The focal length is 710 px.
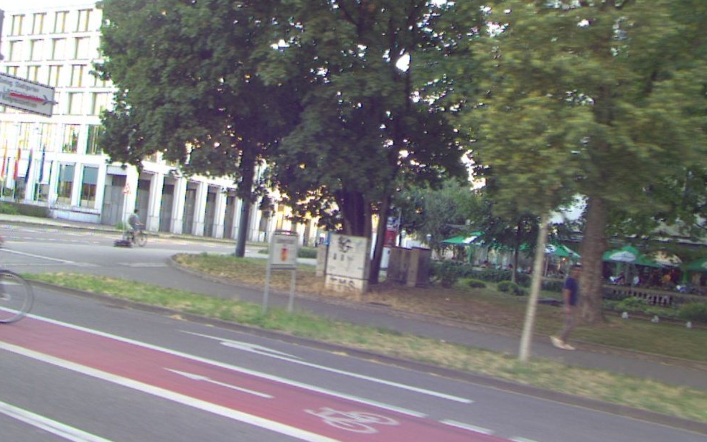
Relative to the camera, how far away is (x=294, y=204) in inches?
981

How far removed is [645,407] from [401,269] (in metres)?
16.2

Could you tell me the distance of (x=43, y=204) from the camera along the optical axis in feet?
251

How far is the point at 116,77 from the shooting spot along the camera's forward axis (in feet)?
72.3

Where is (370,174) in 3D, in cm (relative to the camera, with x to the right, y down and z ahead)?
(35, -105, 1673)

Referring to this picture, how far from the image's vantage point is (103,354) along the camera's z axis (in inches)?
323

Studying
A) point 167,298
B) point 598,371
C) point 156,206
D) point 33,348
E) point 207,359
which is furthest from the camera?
point 156,206

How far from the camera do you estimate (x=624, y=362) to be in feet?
46.2

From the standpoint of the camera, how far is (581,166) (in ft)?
34.7

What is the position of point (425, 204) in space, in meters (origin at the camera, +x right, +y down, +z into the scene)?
(4.66, -1.04, 47.08)

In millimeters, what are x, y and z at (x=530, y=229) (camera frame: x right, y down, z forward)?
(9136, 457, 38023)

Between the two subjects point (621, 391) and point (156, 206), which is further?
point (156, 206)

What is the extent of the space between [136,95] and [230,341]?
9341mm

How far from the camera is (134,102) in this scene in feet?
58.6

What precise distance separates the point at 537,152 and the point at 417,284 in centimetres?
1354

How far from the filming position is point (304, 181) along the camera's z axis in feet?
63.8

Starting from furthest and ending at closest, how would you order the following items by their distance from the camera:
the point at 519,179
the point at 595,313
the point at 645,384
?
the point at 595,313 > the point at 645,384 > the point at 519,179

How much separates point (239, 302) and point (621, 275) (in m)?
35.1

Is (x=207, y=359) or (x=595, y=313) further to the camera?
(x=595, y=313)

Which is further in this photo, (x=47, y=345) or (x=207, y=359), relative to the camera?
(x=207, y=359)

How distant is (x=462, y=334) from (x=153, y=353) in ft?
27.0

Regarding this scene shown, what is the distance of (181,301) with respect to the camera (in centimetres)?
1463

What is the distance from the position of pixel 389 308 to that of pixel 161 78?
26.5 feet
